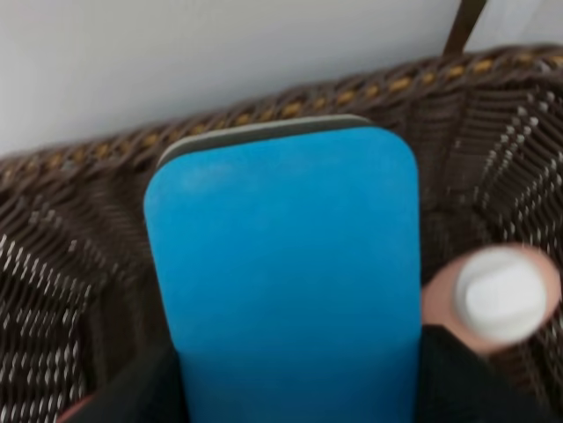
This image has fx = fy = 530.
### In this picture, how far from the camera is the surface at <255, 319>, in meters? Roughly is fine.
Approximately 0.11 meters

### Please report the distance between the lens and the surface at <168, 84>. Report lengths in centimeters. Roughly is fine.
Approximately 27 centimeters

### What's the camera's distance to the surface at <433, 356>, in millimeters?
Approximately 108 millimeters

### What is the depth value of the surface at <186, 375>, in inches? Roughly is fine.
Approximately 4 inches

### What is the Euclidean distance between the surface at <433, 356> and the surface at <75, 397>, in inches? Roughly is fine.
Approximately 9 inches

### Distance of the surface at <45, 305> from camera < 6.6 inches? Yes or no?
No

